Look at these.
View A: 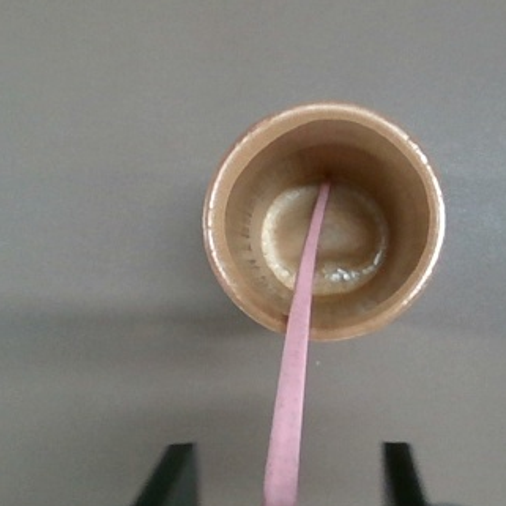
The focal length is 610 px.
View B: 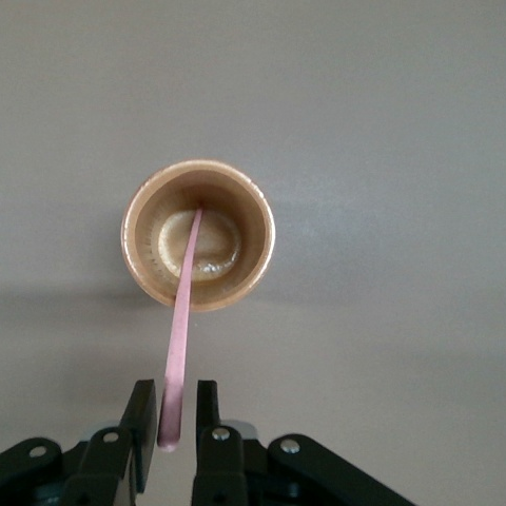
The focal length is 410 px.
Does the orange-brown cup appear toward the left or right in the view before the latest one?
right
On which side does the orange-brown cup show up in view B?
left
